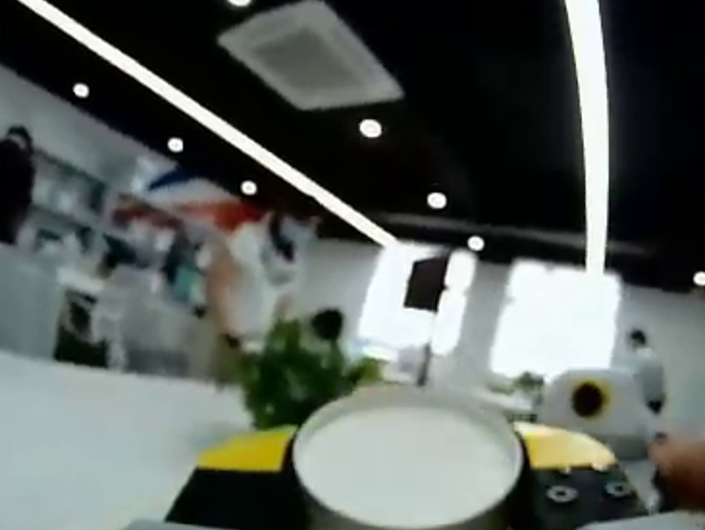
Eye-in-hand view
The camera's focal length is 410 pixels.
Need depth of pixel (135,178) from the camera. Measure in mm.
4877mm
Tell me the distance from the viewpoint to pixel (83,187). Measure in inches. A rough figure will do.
166in
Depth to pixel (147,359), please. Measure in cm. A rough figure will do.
249cm
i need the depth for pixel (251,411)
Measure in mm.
820mm
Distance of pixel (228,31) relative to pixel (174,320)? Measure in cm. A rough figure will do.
195cm
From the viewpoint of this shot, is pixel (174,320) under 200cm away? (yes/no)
No
